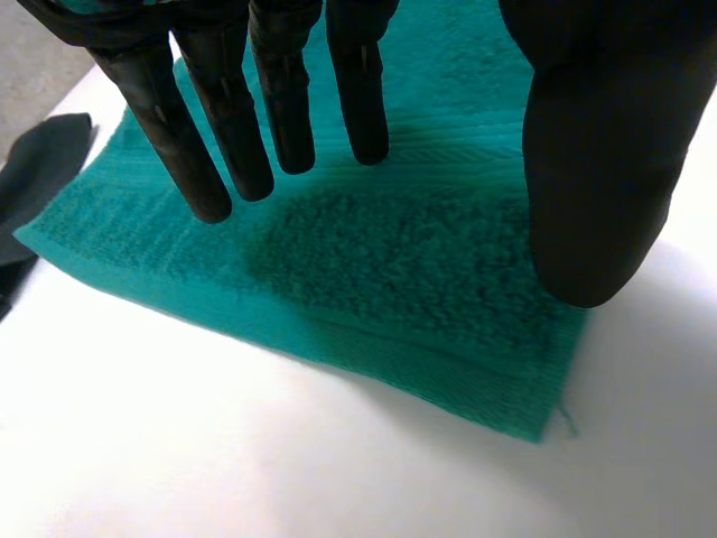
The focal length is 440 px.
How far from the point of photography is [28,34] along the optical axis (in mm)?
596

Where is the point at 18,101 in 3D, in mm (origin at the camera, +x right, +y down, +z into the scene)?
(-482, -242, 616)

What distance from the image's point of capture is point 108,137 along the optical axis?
38.5cm

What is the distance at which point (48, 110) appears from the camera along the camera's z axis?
2.097 ft

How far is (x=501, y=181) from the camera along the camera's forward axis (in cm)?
15.1

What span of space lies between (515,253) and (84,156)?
1.313 ft

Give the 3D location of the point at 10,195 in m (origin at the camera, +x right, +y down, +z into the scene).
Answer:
(-0.314, -0.069, 0.392)

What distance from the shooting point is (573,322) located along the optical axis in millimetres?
113

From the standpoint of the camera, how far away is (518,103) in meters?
0.160

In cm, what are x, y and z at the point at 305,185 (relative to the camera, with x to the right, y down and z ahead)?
(-2.4, -3.9, 19.8)

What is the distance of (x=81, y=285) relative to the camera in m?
0.259

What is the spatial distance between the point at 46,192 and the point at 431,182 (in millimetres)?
362

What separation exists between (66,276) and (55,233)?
5.8 centimetres

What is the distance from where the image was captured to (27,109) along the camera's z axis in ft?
2.051

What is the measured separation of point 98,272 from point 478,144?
0.719 ft

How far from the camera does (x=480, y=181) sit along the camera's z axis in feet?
0.508
